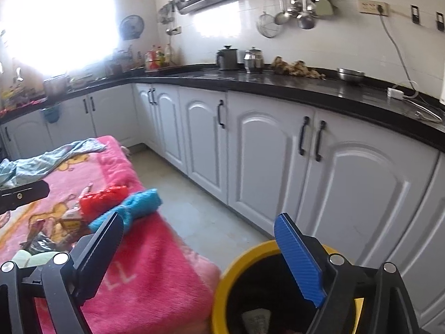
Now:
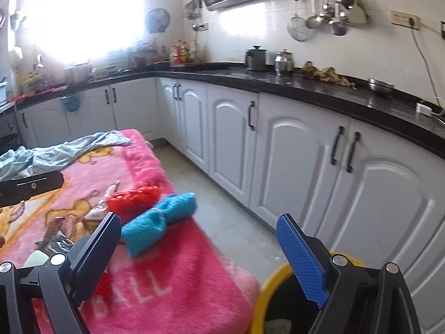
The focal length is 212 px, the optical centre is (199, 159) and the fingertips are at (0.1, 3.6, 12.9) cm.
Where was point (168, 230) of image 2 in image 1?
[133, 224]
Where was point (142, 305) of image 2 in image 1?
[111, 292]
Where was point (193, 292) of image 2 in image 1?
[154, 279]
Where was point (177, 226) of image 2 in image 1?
[142, 220]
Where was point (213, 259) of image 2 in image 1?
[174, 248]
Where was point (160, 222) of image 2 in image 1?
[125, 216]
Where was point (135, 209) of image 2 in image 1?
[105, 207]
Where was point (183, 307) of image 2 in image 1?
[146, 292]
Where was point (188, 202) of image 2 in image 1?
[150, 197]
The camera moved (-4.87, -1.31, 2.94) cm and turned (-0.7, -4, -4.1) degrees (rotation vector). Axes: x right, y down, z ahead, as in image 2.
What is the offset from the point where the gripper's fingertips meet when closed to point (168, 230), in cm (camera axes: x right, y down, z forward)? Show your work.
In image 1: (133, 224)
Lens distortion: too large to triangulate
Depth ≈ 35.1 cm
Right of the camera ≈ -5.4 cm
Down from the camera ≈ 12.3 cm
Offset = (right, down, depth) - fingertips = (-5.4, 12.3, 35.1) - (0.1, 3.6, 12.9) = (-5.5, 8.7, 22.2) cm
Is that point where the fingertips would close? no
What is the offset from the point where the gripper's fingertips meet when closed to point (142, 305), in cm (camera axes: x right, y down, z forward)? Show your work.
In image 1: (111, 292)
Lens distortion: too large to triangulate
Depth ≈ 22.3 cm
Right of the camera ≈ -7.5 cm
Down from the camera ≈ 19.2 cm
Offset = (right, down, depth) - fingertips = (-7.5, 19.2, 22.3) - (0.1, 3.6, 12.9) = (-7.6, 15.6, 9.4) cm
Is that point where the fingertips would close? no
